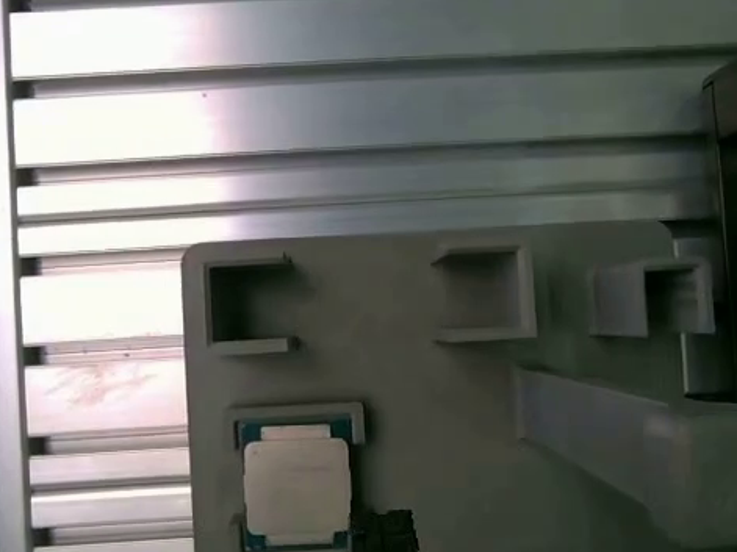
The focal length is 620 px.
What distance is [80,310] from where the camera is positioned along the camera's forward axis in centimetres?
26.9

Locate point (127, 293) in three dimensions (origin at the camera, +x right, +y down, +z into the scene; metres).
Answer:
(-0.107, 0.008, 0.271)

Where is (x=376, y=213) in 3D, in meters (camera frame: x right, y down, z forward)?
(0.003, -0.028, 0.280)

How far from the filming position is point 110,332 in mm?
269

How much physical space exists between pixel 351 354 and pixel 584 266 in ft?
0.362

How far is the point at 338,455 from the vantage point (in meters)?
0.251

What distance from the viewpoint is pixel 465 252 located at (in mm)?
242

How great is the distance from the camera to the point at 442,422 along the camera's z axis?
27.0cm

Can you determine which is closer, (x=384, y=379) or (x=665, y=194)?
(x=384, y=379)

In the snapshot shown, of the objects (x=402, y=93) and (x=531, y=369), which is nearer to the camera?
(x=531, y=369)

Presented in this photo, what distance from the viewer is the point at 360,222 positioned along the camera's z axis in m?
0.280

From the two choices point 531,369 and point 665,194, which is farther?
point 665,194

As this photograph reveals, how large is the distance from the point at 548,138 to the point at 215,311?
6.61 inches

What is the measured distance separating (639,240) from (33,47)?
0.937 feet

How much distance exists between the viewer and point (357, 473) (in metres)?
0.266

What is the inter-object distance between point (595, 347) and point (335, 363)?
11.5 cm

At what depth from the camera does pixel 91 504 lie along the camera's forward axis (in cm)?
26.4

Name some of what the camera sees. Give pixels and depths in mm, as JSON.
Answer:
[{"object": "cpu", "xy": [294, 490], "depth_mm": 249}]
